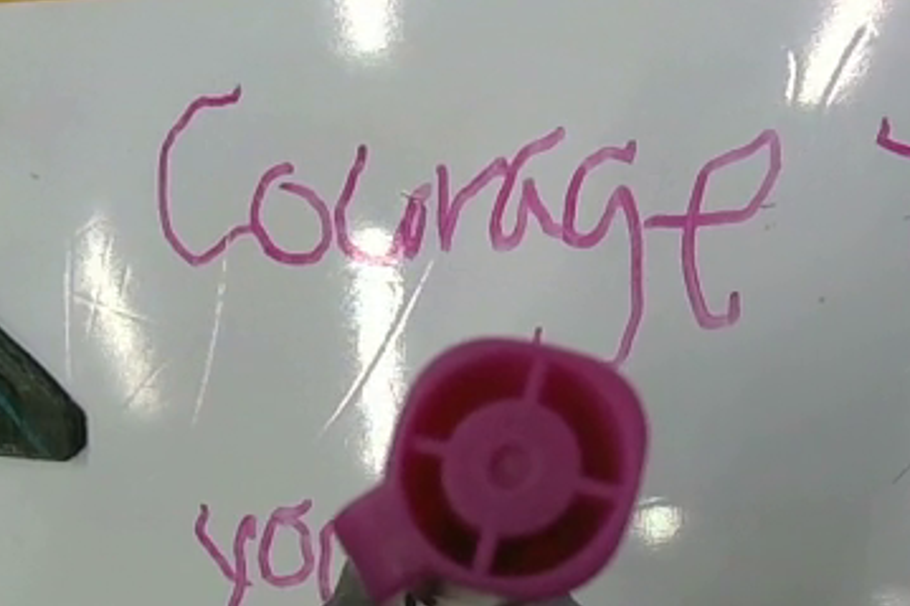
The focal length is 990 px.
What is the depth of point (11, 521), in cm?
25.6
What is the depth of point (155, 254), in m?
0.226
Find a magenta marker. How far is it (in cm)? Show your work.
Position in the image: (503, 503)
Opposite edges: (385, 466), (638, 486)
Apparent size = √((638 - 385)² + (486 - 466)²) = 254 px
Real size ≈ 1.6 cm
Distance from the camera = focal length · real size / apparent size = 990 · 1.6 / 254 = 6.2 cm
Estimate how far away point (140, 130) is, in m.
0.220
